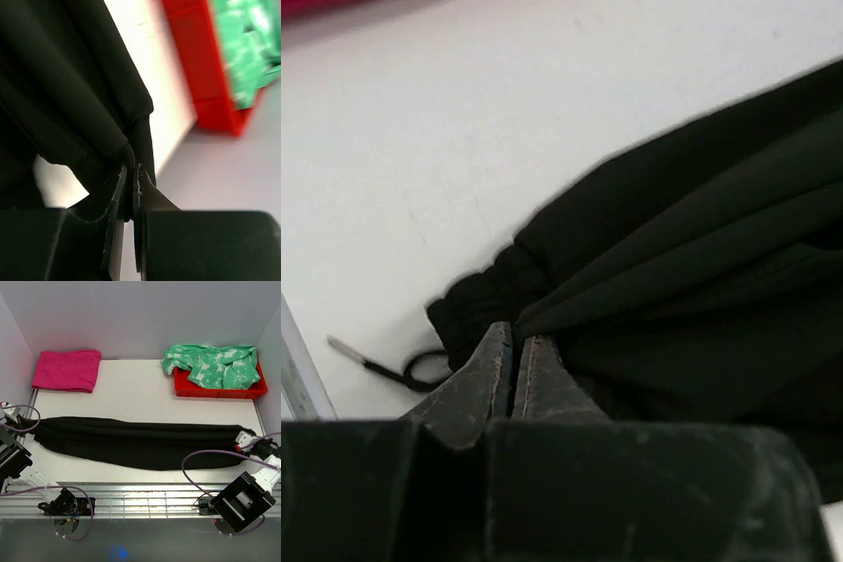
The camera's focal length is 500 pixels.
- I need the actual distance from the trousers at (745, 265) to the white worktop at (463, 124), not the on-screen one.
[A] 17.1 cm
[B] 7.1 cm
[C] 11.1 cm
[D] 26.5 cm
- [A] 17.1 cm
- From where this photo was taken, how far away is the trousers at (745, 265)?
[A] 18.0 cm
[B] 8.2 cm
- [A] 18.0 cm
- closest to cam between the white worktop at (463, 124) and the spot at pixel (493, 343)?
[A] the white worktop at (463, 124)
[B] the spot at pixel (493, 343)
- [B] the spot at pixel (493, 343)
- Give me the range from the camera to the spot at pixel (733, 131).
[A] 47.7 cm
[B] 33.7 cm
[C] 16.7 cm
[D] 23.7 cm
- [D] 23.7 cm
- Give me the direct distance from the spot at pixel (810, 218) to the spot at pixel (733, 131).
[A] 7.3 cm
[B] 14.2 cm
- [A] 7.3 cm
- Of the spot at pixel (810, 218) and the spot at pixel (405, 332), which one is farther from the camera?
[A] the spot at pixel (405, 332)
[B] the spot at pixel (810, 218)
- [A] the spot at pixel (405, 332)
